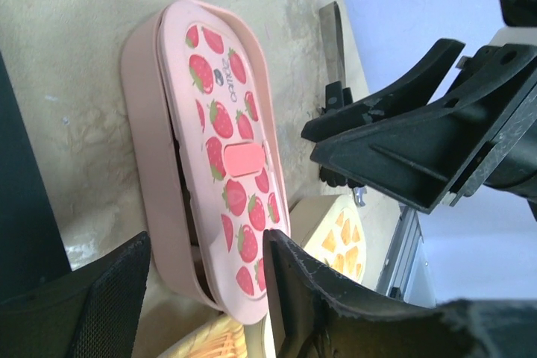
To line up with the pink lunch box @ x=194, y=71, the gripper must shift left.
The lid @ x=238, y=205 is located 4.1 cm from the end effector's fingertips.
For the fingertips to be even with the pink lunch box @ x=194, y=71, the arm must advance 7.7 cm.
